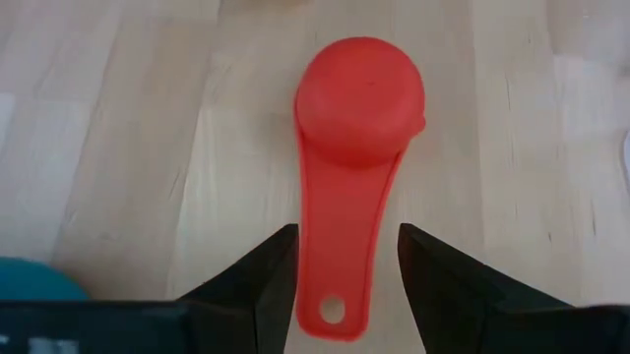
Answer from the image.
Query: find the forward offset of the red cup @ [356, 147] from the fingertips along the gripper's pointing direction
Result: 0.038m
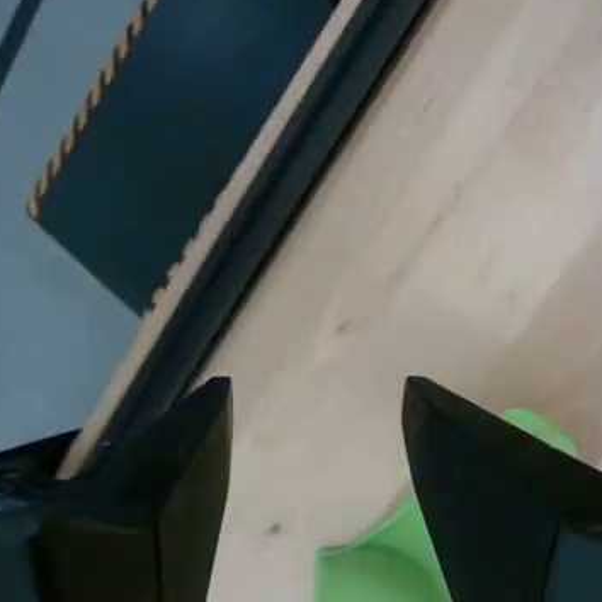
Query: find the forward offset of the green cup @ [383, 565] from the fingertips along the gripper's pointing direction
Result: 0.064m
